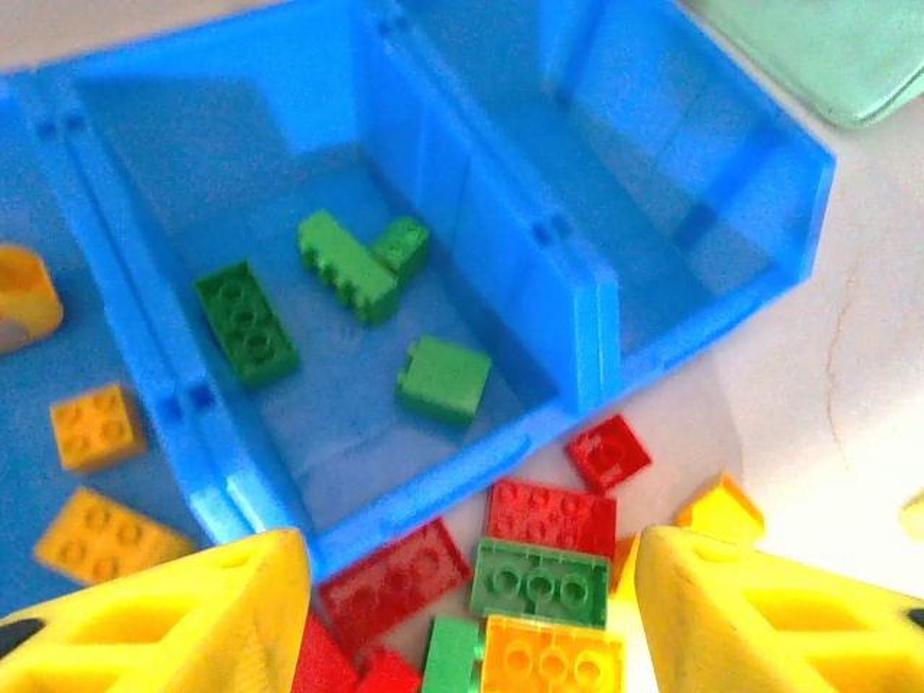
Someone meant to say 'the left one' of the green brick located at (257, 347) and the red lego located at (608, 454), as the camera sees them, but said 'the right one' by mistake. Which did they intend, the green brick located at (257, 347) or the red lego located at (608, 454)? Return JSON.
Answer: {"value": "the green brick"}
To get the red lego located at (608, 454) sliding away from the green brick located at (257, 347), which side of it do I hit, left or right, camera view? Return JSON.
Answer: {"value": "left"}
